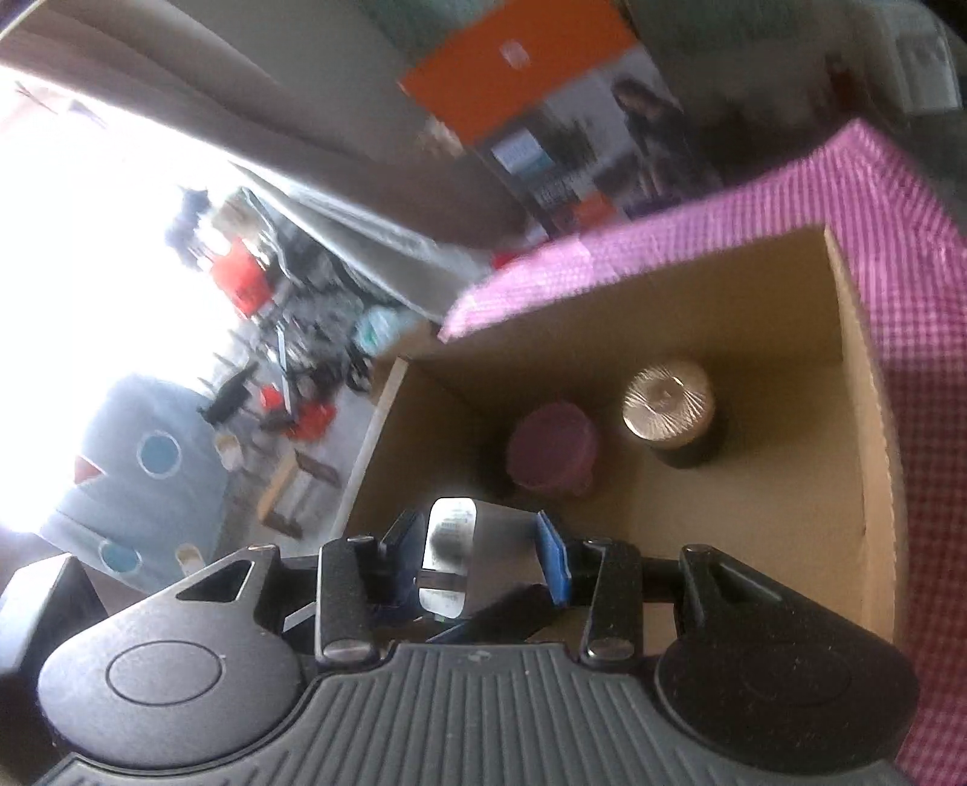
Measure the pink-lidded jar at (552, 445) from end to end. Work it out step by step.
Actual span ≈ 7.0 cm
Edge pixels: (543, 495), (562, 400)
Span in the image = √((562 − 543)² + (495 − 400)²) = 97 px
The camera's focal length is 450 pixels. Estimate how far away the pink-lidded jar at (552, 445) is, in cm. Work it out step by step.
Depth = focal length × actual span ÷ span in the image = 450 × 7.0 ÷ 97 = 32.5 cm
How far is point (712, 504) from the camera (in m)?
0.23
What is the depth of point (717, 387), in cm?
25.8
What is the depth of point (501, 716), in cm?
4.6
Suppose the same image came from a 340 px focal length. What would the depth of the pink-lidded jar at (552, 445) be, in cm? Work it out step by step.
Depth = focal length × actual span ÷ span in the image = 340 × 7.0 ÷ 97 = 24.5 cm
